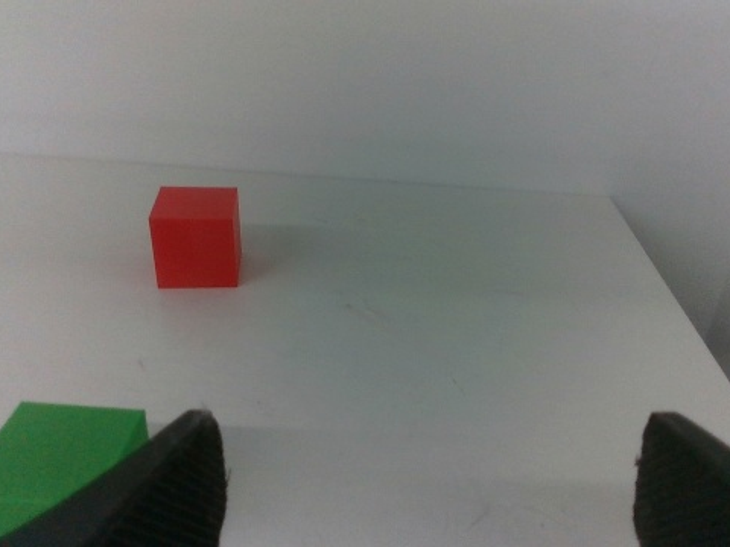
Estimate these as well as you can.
### How long is a straight line from the fingertips to the red cube at 193,219? No need to be exact.
roughly 34 cm

### What is the projected distance from the fingertips to the green cube at 58,442 along the approach direction? No need to be exact.
roughly 13 cm

### Work out how far left or right the green cube at 58,442 is from the claw. No need to be exact.
left by 14 cm

